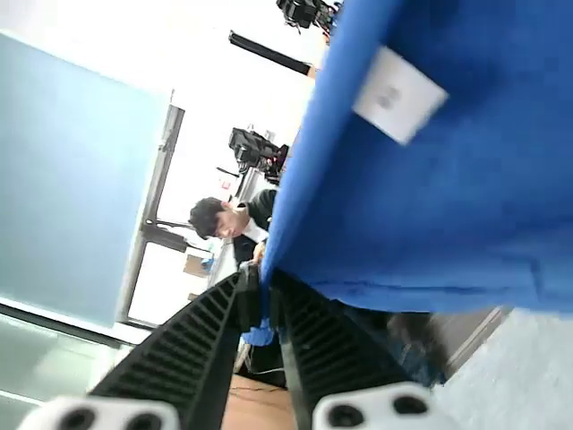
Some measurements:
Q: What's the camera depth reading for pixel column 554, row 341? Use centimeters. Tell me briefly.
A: The camera is 45.4 centimeters from pixel column 554, row 341.
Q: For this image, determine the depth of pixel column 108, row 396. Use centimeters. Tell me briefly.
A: Depth: 7.9 centimeters.
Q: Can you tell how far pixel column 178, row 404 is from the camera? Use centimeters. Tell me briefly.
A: Somewhere near 7.9 centimeters.
